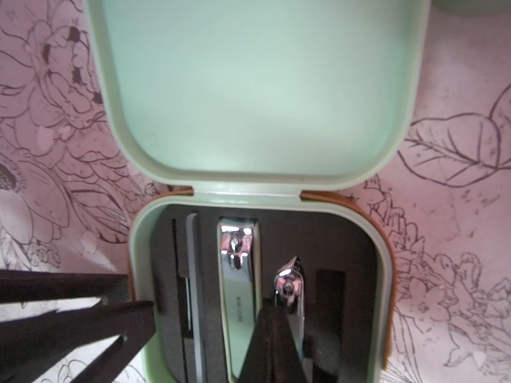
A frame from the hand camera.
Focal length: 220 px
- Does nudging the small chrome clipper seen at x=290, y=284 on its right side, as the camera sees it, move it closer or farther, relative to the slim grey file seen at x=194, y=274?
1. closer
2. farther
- 1. closer
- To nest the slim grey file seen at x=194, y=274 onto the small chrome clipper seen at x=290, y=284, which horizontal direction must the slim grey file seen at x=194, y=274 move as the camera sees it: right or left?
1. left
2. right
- 2. right
